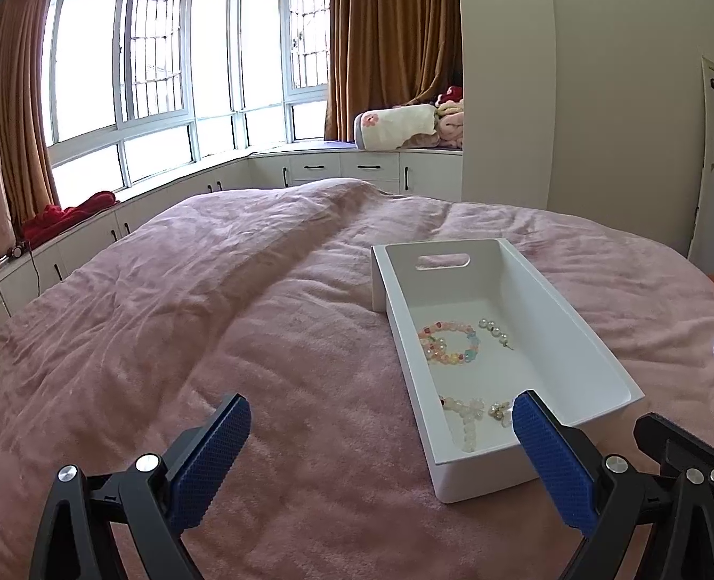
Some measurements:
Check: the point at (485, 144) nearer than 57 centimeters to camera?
no
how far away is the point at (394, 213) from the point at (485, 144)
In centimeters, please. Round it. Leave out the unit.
75
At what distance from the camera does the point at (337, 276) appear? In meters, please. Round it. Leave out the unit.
0.50
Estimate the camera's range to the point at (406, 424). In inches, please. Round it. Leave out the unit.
12
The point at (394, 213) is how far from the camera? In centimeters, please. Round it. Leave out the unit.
75
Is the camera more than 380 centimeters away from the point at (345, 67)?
no
